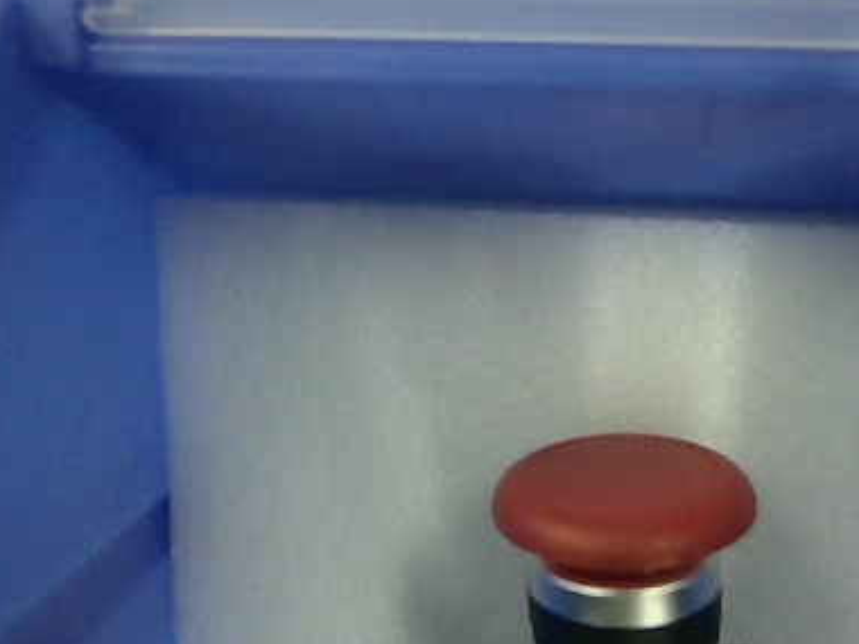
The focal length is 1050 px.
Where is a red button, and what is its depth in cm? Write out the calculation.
Pixel: (625, 511)
Edges: (493, 510), (756, 510)
Apparent size = 756 − 493 = 263 px
Physical size ≈ 3.9 cm
Distance from the camera = focal length × physical size ÷ apparent size = 1050 × 3.9 ÷ 263 = 15.6 cm
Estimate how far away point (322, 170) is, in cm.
16.3
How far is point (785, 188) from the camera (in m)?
0.159
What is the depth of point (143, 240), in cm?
16.7
